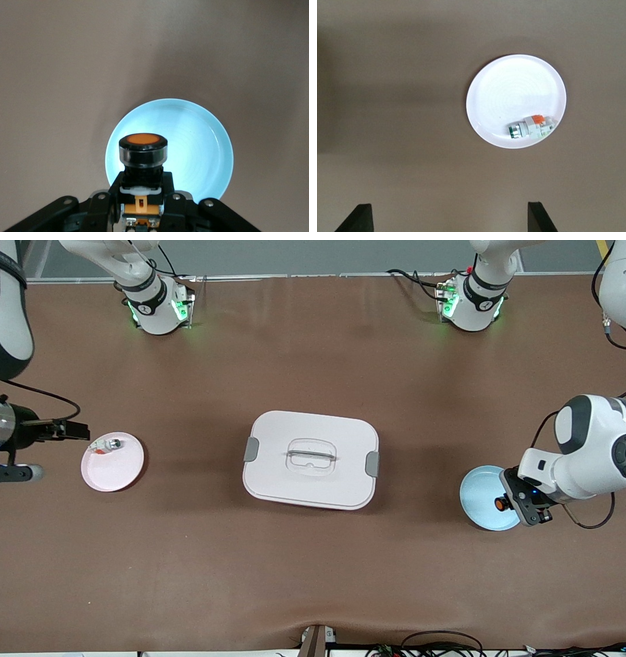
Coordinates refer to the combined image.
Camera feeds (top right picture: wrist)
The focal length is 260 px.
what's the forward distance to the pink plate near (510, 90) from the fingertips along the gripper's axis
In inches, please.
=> 13.4
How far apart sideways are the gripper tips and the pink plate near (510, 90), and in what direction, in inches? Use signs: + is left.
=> -3.7
